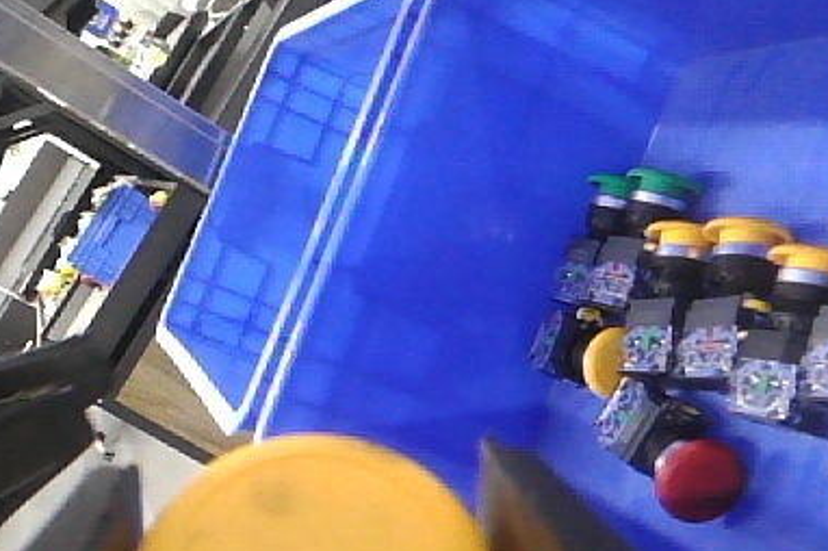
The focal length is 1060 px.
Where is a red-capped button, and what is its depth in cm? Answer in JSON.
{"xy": [699, 473], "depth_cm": 46.1}
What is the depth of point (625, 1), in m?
0.575
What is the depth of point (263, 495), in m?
0.112
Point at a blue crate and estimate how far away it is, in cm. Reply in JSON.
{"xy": [319, 94], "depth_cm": 104.9}
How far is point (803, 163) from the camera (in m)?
0.506
